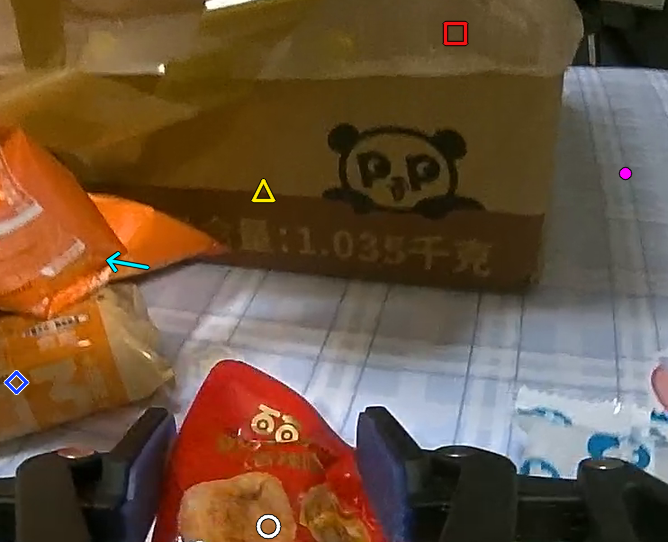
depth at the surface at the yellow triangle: 24.5 centimeters
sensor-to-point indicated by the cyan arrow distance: 20.8 centimeters
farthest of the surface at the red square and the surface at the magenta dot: The surface at the magenta dot
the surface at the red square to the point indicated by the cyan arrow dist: 12.9 centimeters
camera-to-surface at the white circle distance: 11.2 centimeters
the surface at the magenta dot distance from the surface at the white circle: 26.9 centimeters
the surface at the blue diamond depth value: 19.4 centimeters
